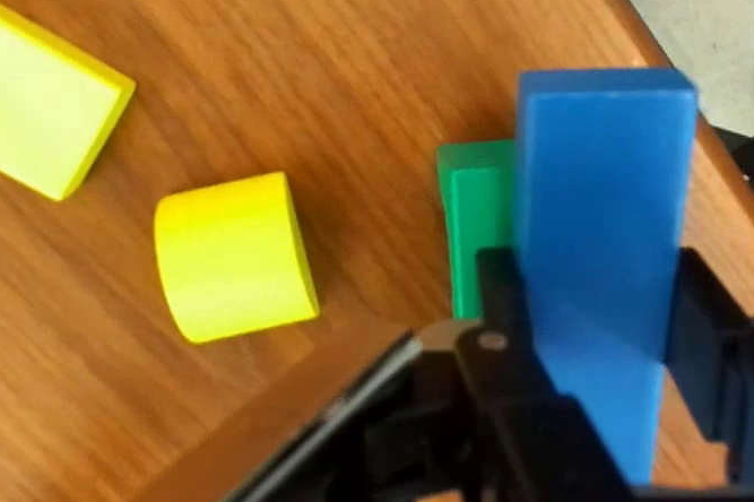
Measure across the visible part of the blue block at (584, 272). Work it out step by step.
Real size ≈ 3.0 cm
Edges: (520, 269), (674, 277)
Apparent size = √((674 - 520)² + (277 - 269)²) = 154 px
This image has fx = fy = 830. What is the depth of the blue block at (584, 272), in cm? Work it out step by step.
Depth = focal length · real size / apparent size = 830 · 3.0 / 154 = 16.2 cm
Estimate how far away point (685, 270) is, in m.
0.158
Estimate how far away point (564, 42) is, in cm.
20.8
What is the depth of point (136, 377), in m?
0.218
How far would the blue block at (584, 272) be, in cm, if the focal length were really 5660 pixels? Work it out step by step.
Depth = focal length · real size / apparent size = 5660 · 3.0 / 154 = 110.3 cm
